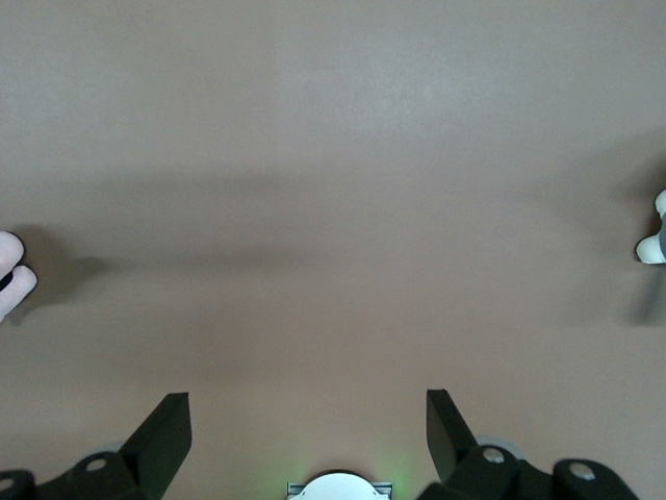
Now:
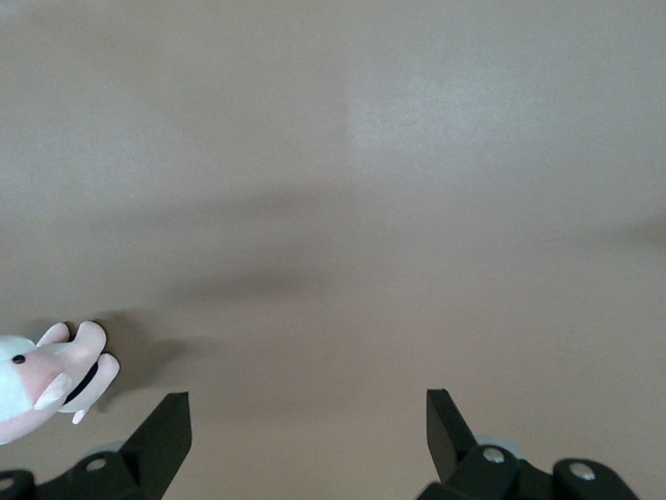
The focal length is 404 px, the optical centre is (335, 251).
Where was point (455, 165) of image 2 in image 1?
[372, 112]
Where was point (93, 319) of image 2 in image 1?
[10, 230]
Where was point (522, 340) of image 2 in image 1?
[422, 282]
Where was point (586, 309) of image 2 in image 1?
[479, 259]
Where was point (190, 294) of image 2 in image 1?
[112, 213]
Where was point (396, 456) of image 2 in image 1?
[302, 383]
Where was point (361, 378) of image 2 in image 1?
[273, 308]
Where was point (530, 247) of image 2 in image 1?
[434, 197]
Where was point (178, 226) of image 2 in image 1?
[102, 144]
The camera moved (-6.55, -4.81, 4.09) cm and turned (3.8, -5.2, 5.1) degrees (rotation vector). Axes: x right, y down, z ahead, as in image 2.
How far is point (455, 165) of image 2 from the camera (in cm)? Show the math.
Same point in image 1: (372, 112)
Lens distortion: small
With the camera's turn undone = (372, 112) rotated by (-3.8, 5.2, -5.1) degrees = (397, 136)
Disparity in x = 397 − 455 = -58 px
Pixels from centre = 397 − 335 = 62 px
Depth = (focal length × move right − pixels from centre × move ahead) / disparity = (404 × (-6.55) − 62 × 4.09) / (-58) = (-2646.2 − 253.58) / (-58) = -2899.78 / (-58) = 50.0 cm
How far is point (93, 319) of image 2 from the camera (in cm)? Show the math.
Same point in image 1: (10, 230)
Lens distortion: small
With the camera's turn undone = (10, 230) rotated by (-3.8, 5.2, -5.1) degrees = (67, 283)
Disparity in y = 283 − 319 = -36 px
Pixels from centre = 283 − 251 = 32 px
Depth = (focal length × move down − pixels from centre × move ahead) / disparity = (404 × (-4.81) − 32 × 4.09) / (-36) = (-1943.24 − 130.88) / (-36) = -2074.12 / (-36) = 57.6 cm
